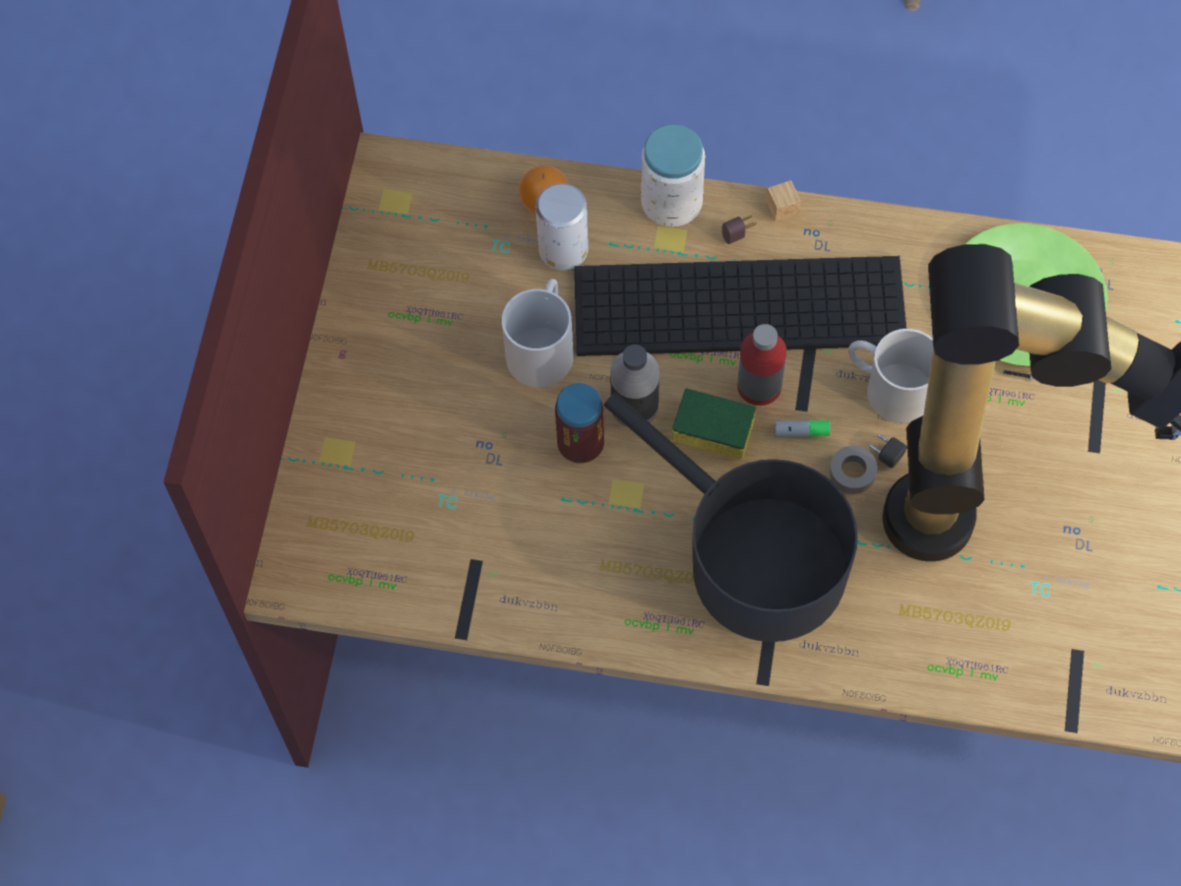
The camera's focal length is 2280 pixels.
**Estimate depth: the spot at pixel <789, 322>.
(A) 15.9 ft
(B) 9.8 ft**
(B)

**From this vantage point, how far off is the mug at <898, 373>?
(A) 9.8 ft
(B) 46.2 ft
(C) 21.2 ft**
(A)

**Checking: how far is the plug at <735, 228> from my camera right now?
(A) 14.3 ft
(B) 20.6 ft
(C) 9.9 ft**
(C)

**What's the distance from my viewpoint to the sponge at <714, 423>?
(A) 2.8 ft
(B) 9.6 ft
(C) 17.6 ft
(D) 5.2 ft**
(B)

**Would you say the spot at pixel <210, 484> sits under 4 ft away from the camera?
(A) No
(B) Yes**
(A)

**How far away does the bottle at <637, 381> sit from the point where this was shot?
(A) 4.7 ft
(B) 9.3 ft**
(B)

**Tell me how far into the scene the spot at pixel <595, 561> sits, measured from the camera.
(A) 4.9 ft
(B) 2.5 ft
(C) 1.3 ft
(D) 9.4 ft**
(D)

